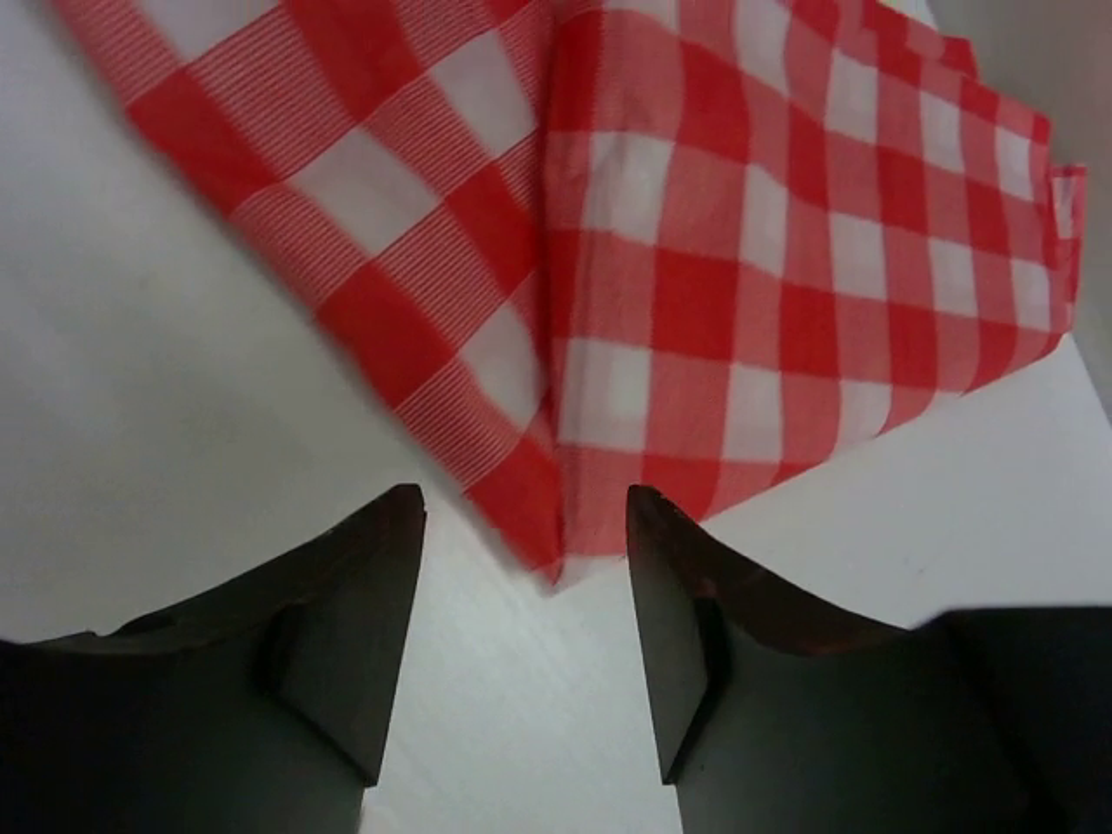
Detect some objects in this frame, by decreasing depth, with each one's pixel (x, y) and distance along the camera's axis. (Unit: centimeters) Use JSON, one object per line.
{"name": "red white checkered cloth", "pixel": [782, 235], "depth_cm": 23.7}
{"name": "red white checkered cloth", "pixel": [381, 157], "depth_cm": 18.6}

